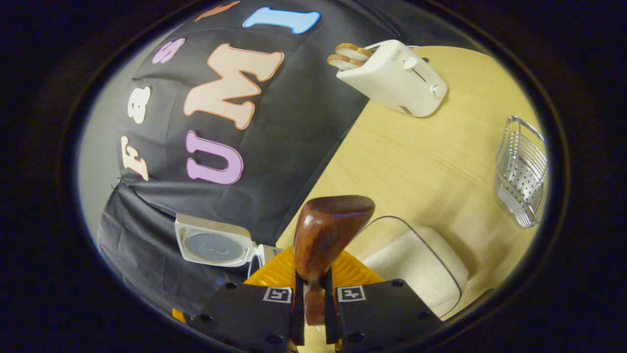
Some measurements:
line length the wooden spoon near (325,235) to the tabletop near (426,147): 28 centimetres
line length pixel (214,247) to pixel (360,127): 62 centimetres
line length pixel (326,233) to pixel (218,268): 110 centimetres
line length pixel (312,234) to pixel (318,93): 58 centimetres
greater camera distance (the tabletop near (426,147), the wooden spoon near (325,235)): the tabletop
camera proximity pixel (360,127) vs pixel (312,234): pixel (312,234)
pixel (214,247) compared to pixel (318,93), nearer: pixel (214,247)
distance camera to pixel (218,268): 72 centimetres
